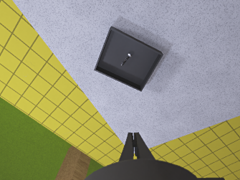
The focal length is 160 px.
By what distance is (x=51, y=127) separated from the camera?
50.4 cm

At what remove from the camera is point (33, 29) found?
381mm

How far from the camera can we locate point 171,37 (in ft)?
1.210

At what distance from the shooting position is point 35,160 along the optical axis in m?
1.966

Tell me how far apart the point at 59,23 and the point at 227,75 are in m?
0.411

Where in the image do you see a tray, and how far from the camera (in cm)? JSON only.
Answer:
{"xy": [133, 65], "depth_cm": 39.8}

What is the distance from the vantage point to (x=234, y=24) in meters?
0.350

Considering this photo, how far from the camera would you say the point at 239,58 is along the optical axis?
378 millimetres

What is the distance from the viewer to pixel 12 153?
1.938 metres

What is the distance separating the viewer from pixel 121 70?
405mm

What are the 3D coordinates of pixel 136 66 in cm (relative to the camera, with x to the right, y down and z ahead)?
(4.0, -5.5, 39.8)

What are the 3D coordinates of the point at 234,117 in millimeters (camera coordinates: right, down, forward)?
(324, 78, 445)

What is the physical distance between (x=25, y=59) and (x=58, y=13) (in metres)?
0.145

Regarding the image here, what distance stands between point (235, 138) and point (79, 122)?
1.594 ft
